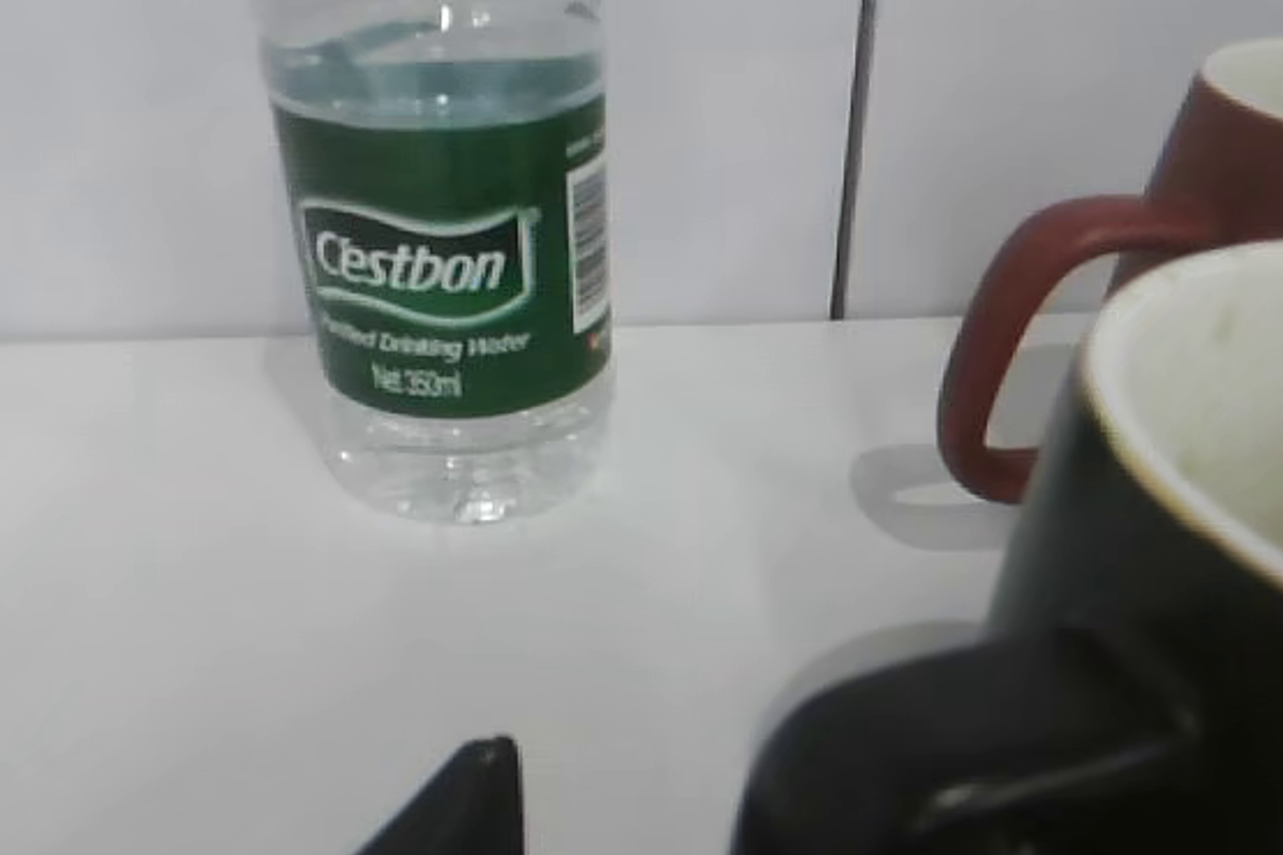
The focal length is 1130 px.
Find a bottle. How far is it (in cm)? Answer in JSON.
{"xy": [440, 121], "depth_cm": 18.6}
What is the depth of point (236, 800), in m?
0.169
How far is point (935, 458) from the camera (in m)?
0.252
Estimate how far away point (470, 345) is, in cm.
20.5
